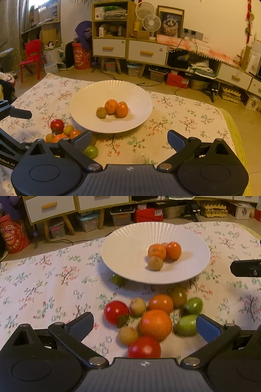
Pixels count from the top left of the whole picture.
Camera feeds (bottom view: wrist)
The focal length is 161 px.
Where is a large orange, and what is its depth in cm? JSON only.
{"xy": [155, 325], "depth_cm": 19.0}
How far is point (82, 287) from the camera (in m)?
0.27
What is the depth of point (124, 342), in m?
0.19
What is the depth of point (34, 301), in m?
0.24
